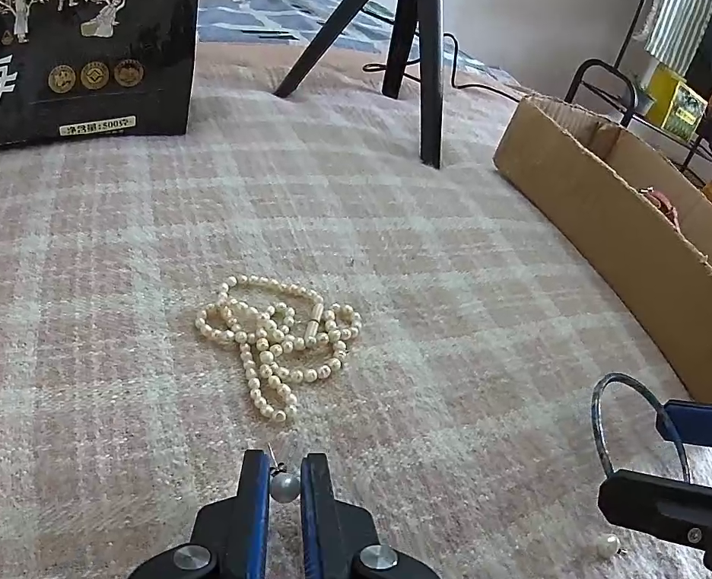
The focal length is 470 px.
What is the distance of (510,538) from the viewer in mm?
133

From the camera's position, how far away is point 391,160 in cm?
30.1

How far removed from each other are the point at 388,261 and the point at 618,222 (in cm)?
15.1

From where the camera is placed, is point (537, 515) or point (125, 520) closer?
point (125, 520)

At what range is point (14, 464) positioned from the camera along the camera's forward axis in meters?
0.102

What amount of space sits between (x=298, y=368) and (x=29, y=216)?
145 mm

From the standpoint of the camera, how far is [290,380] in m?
0.155

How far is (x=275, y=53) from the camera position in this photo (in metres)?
0.432

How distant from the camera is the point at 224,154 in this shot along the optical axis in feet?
0.834

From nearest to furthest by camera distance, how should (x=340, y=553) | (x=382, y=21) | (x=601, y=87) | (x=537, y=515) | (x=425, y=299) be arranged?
(x=340, y=553), (x=537, y=515), (x=425, y=299), (x=382, y=21), (x=601, y=87)

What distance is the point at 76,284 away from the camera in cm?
15.8

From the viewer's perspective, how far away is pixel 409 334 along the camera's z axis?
18.7cm

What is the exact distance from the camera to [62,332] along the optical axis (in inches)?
5.53

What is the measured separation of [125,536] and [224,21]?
2.271ft

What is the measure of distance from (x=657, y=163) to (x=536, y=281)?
9.76 inches

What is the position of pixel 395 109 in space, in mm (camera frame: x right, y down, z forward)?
(38, -157, 389)

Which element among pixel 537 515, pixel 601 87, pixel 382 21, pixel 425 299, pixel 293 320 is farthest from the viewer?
pixel 601 87

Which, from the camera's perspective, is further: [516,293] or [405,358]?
[516,293]

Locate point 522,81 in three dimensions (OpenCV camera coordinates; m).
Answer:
(0.801, -0.973, 1.945)

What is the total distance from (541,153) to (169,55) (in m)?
0.240

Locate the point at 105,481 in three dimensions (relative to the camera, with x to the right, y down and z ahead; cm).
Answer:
(-7.0, 5.4, 11.0)

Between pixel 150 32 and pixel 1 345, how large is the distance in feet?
0.611

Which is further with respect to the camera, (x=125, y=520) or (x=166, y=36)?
(x=166, y=36)
